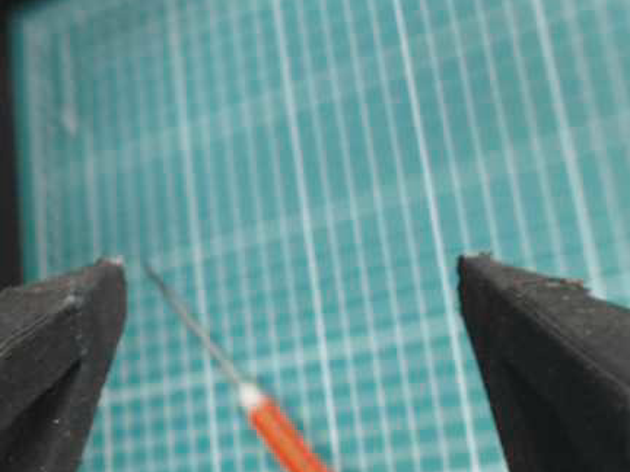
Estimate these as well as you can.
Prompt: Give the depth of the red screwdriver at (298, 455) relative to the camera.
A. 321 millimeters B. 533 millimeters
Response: A

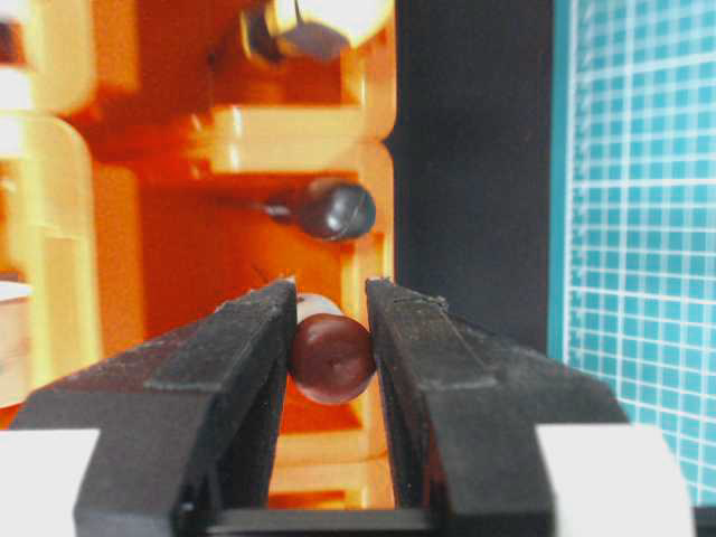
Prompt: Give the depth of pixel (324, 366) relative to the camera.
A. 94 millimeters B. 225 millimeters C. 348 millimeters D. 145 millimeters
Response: D

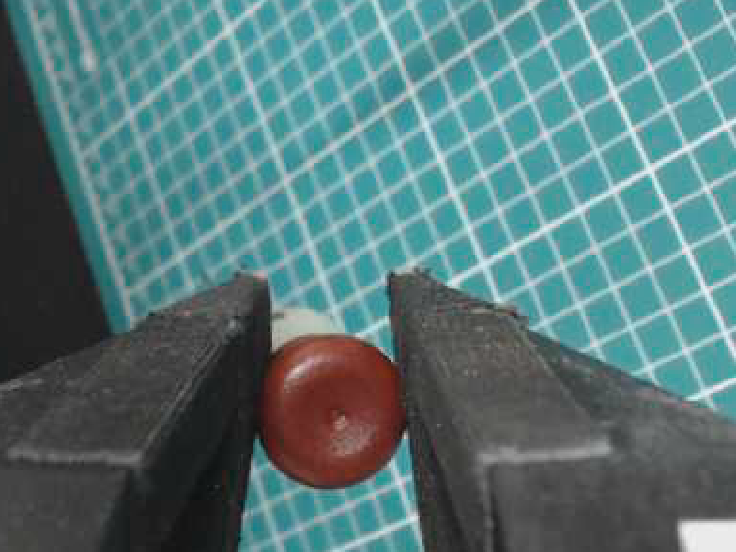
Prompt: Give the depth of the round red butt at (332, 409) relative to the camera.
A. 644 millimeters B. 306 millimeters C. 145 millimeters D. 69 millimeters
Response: C

